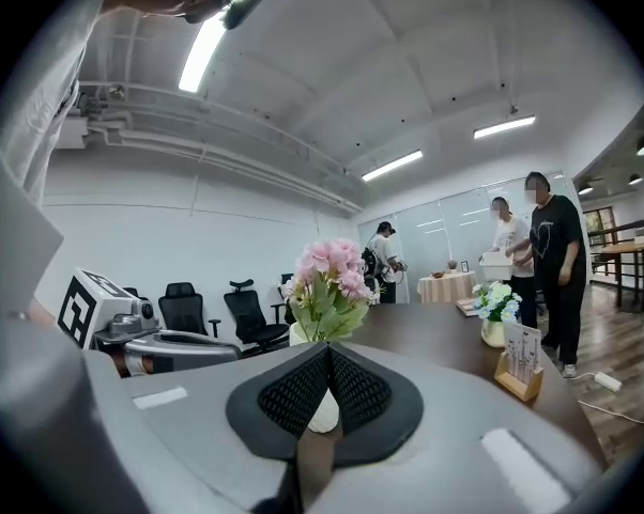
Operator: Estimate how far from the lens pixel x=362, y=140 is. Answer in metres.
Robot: 2.94
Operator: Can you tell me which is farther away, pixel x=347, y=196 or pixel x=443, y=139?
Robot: pixel x=347, y=196
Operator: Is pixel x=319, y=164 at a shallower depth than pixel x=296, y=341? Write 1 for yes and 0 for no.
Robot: 0
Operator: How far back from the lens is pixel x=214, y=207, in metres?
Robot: 2.12
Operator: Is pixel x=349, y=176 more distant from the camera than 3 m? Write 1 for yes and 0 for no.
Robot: 1
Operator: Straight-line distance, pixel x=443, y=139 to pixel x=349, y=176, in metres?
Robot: 2.44
